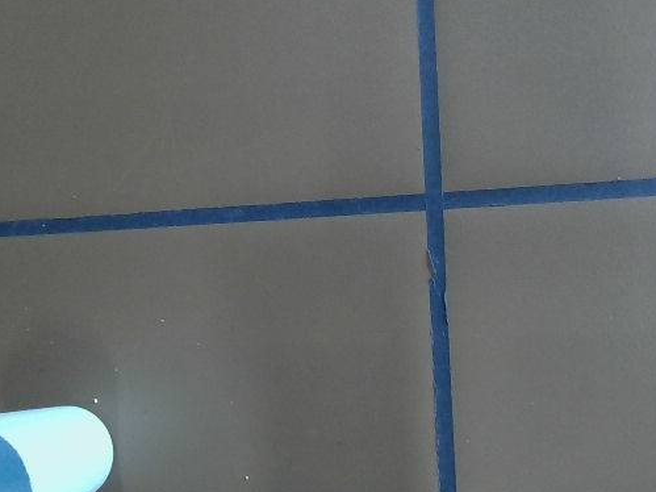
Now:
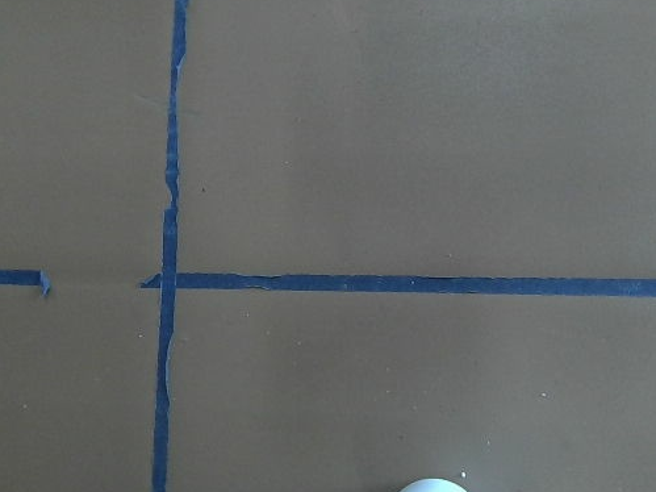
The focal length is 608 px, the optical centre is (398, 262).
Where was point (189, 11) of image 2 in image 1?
out of view
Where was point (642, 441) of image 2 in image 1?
[249, 356]
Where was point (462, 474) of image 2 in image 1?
[94, 400]
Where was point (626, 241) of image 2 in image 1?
[227, 171]
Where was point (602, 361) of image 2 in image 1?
[212, 285]
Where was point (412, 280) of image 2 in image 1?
[43, 223]
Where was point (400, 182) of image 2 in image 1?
[28, 131]
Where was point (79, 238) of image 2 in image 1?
out of view
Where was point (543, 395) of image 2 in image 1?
[162, 321]
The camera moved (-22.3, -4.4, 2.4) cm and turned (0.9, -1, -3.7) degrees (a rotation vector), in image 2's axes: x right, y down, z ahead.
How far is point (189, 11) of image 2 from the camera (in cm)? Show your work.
In image 1: out of view, so can't triangulate
Depth ≈ 38.7 cm
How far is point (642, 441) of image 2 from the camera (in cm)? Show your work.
In image 1: (249, 356)
Lens distortion: small
With the camera's turn undone = (249, 356) rotated by (-0.9, 1, 3.7) degrees = (254, 356)
Disparity in x = 254 − 642 = -388 px
Pixels from centre = 254 − 398 = -144 px
Depth = (focal length × move right − pixels from centre × move ahead) ÷ disparity = (608 × (-22.3) − (-144) × 2.4) ÷ (-388) = (-13558.4 − (-345.6)) ÷ (-388) = -13212.8 ÷ (-388) = 34.1 cm
